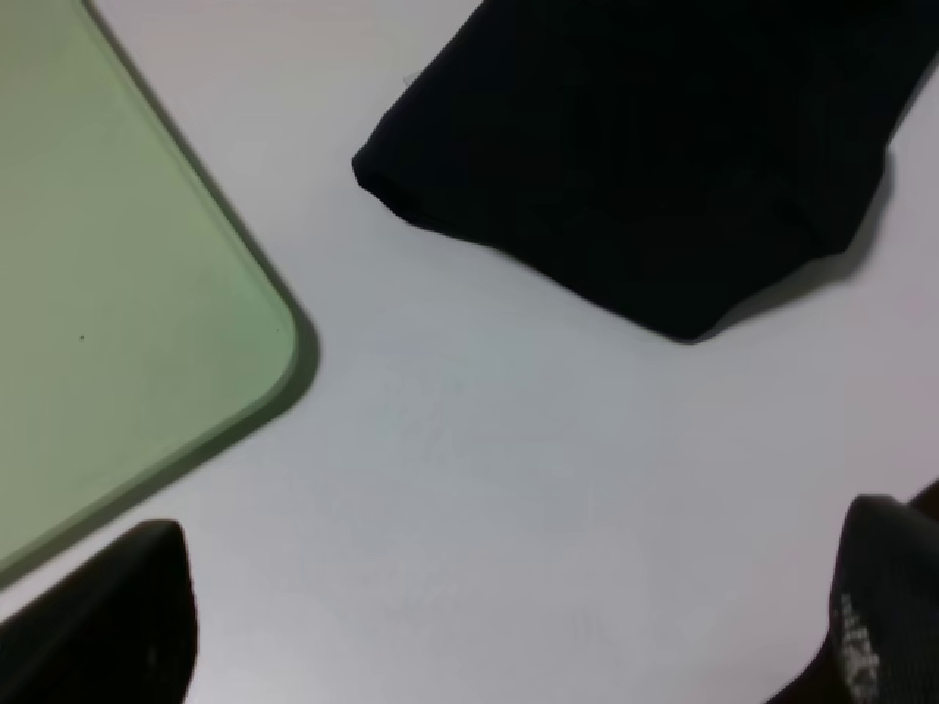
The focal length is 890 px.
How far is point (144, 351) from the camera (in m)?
0.417
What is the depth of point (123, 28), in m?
0.524
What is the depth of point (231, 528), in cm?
37.2
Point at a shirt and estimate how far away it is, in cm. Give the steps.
Location: (660, 145)
Edge pixels: (354, 170), (882, 170)
Size in pixels = 882 - 354 = 528 px
Actual size ≈ 23.3 cm
Depth = focal length * actual size / size in pixels = 890 * 23.3 / 528 = 39.3 cm
